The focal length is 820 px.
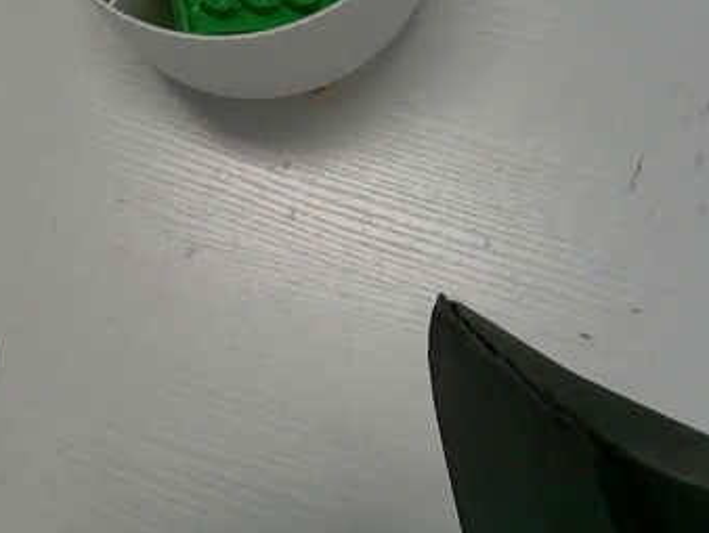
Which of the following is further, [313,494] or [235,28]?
[313,494]

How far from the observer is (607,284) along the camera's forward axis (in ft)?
1.128

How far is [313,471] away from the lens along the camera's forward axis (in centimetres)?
34.0

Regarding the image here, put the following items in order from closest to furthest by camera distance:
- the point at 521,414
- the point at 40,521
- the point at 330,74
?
the point at 521,414
the point at 330,74
the point at 40,521

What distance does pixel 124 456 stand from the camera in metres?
0.344

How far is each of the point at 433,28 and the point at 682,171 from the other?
0.384 ft

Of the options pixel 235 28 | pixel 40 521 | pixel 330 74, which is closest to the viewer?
pixel 235 28

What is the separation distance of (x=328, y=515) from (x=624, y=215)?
0.170 metres

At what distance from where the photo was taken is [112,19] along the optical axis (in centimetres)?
27.6

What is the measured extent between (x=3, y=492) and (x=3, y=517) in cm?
1.1

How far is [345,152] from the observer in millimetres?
355

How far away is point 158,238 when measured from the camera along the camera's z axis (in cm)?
35.5

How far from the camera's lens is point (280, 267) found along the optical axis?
35.1cm

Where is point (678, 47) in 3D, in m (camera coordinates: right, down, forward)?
(0.132, -0.091, 0.354)

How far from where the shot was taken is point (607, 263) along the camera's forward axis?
0.345 metres

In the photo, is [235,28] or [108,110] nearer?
[235,28]

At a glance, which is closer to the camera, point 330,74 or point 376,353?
point 330,74

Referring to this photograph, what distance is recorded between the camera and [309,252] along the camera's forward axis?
1.151 ft

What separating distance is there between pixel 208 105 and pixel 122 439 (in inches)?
5.93

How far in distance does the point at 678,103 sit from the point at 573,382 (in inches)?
10.79

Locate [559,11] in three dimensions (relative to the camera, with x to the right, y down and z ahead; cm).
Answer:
(8.6, -10.8, 35.8)

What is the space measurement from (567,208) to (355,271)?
0.090 meters

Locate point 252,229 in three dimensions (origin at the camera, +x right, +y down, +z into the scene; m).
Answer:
(-0.044, -0.016, 0.353)
